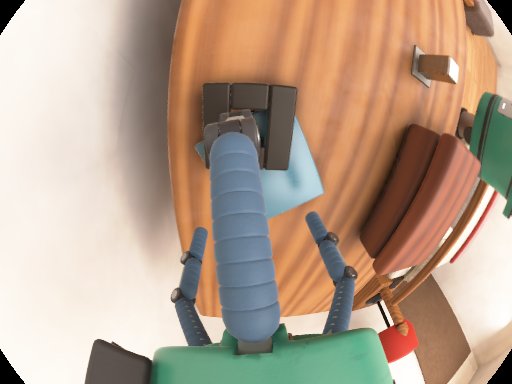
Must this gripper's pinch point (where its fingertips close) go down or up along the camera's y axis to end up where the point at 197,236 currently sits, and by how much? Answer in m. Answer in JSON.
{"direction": "down", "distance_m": 0.041}

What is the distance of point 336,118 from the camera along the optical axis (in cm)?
18.0

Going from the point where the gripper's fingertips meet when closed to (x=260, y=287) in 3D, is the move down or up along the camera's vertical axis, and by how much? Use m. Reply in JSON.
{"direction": "down", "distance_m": 0.017}

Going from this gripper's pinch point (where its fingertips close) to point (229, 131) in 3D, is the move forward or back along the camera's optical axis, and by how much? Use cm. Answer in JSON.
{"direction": "back", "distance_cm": 11.9}

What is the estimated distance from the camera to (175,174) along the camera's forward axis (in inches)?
8.07

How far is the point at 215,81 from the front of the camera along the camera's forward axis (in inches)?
6.03

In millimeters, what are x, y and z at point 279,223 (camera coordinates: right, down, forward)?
(34, 45, 254)

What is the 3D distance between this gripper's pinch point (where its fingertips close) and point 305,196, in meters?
0.082

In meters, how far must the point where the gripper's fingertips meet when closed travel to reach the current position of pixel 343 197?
0.144

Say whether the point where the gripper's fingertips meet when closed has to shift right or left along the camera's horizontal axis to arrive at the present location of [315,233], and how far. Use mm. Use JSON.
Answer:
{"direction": "right", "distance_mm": 62}

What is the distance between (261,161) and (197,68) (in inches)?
4.59

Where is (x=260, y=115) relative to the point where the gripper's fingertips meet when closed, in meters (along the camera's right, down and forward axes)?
(0.009, -0.081, -0.008)

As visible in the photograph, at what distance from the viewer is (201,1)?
10.2 cm

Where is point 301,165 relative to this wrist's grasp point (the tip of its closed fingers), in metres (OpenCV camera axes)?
(0.056, -0.035, 0.024)

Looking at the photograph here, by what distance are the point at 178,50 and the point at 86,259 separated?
422 millimetres

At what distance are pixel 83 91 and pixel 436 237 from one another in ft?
2.257

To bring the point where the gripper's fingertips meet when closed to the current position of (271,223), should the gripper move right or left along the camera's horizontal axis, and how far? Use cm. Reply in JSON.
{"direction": "right", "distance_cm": 2.6}

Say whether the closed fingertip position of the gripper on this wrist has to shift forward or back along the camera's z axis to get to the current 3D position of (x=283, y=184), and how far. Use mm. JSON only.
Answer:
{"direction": "forward", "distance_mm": 36}

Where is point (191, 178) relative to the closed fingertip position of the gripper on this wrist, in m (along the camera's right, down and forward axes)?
(-0.073, -0.022, 0.032)

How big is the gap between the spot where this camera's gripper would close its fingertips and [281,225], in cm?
10.0
